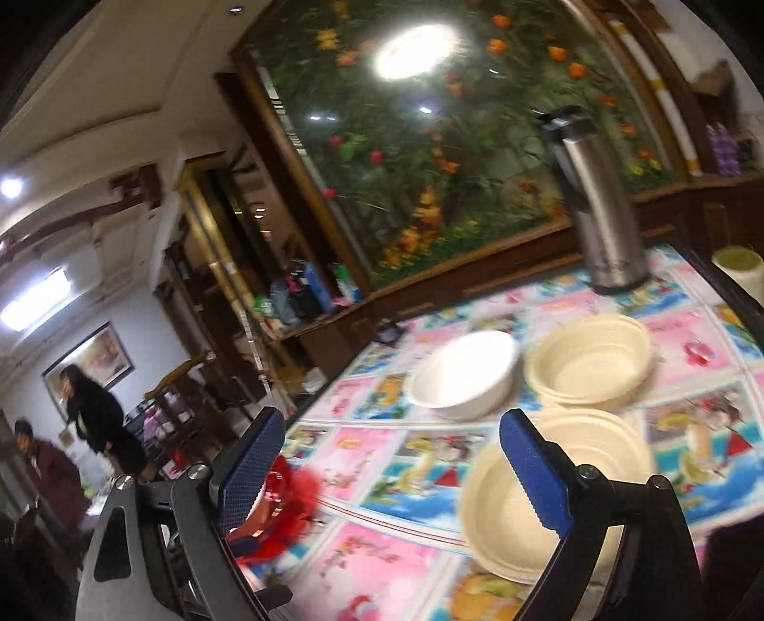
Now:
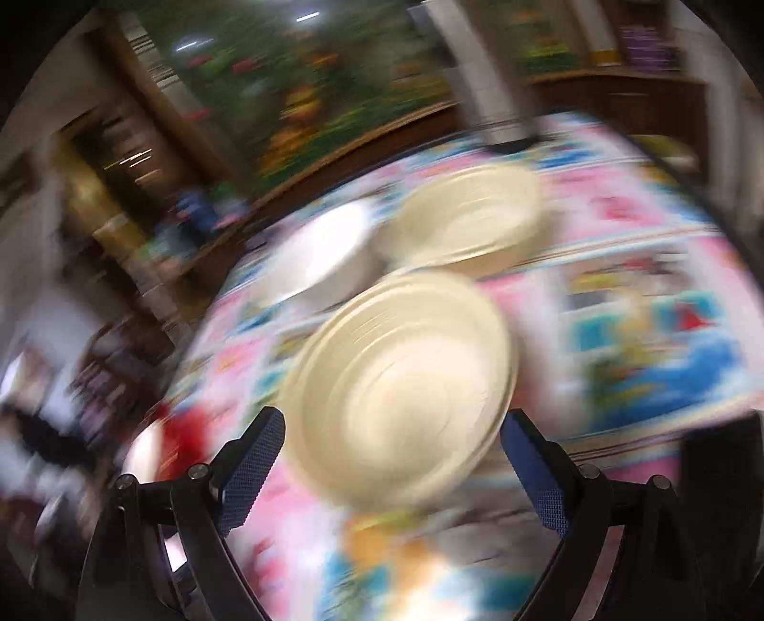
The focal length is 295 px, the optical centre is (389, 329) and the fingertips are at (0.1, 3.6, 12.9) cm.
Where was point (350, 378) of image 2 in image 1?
[507, 486]
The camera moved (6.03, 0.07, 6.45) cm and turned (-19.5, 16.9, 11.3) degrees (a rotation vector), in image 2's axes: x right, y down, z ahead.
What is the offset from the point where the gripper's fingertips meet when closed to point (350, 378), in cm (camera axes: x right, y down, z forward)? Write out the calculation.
Match in image 1: (507, 486)
Lens distortion: too large to triangulate
Depth by eye: about 20.3 cm
Right of the camera = (x - centre x) * depth / focal length = (350 - 389) * 20.3 / 295 = -2.7 cm
Down from the camera = (y - centre y) * depth / focal length = (378 - 329) * 20.3 / 295 = 3.4 cm
Offset = (right, down, depth) - fingertips = (-2.7, 3.4, 20.3) - (0.1, 3.6, 12.9) = (-2.8, -0.2, 7.4) cm
Would closing now pinch that exact spot? no
